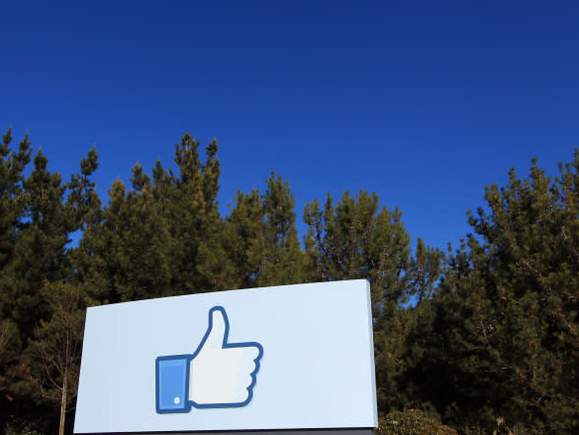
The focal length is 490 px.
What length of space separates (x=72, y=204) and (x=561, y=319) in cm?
1388

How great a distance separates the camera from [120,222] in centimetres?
1380

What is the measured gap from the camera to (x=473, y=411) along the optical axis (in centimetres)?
1087

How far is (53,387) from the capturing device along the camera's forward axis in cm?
1280

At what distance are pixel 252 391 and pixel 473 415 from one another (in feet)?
22.5

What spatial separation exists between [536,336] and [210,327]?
6.38m

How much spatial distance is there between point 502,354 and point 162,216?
8698 mm

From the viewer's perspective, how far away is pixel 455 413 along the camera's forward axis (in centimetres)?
1121

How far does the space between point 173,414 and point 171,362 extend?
66 cm

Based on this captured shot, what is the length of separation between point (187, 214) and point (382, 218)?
16.3ft

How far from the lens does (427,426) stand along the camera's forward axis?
9.26 m

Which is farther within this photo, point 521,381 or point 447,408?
point 447,408

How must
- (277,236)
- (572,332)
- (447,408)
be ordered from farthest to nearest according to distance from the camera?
(277,236) > (447,408) > (572,332)

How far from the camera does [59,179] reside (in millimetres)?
15569

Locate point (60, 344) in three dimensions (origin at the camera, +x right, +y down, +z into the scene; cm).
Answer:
(-574, 318, 1236)

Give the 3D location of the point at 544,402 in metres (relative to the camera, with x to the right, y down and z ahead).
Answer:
(4.61, 3.35, 8.99)

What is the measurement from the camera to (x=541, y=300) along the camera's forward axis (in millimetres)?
9790

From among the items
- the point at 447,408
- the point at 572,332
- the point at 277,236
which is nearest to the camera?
the point at 572,332

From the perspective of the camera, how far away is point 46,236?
1372cm

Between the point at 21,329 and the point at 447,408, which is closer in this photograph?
the point at 447,408

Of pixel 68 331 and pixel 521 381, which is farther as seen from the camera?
pixel 68 331

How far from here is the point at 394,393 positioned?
38.2ft

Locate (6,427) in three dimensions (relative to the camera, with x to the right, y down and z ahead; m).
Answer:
(-8.38, 6.21, 14.55)
